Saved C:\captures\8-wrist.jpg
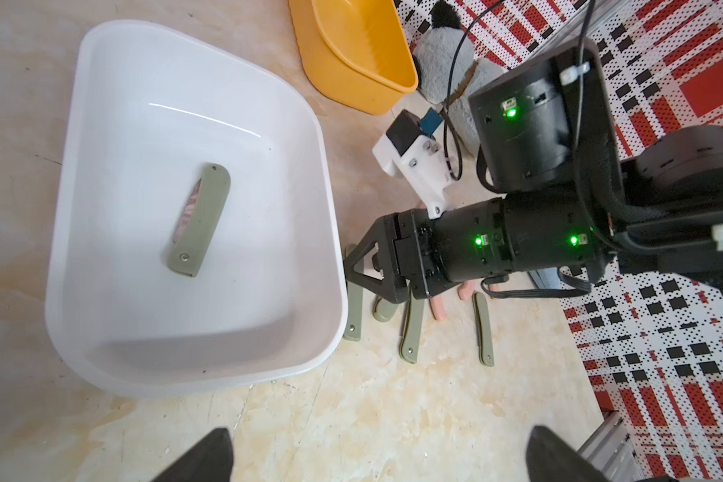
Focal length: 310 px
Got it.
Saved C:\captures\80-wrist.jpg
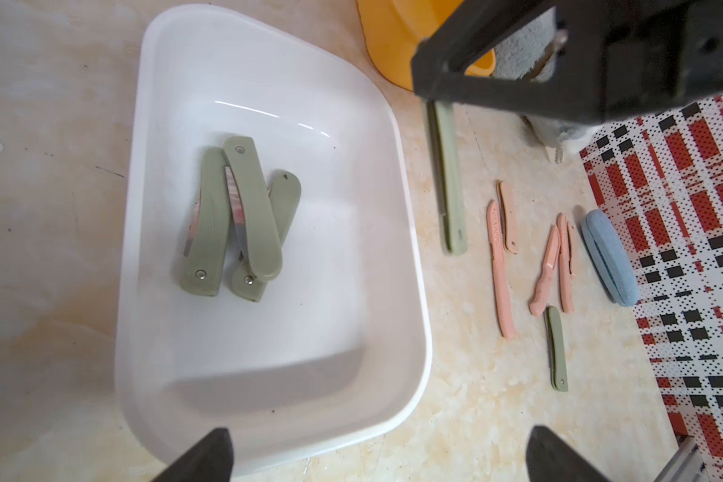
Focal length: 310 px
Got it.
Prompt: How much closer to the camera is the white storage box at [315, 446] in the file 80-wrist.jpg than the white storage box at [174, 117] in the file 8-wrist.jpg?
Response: 0.118 meters

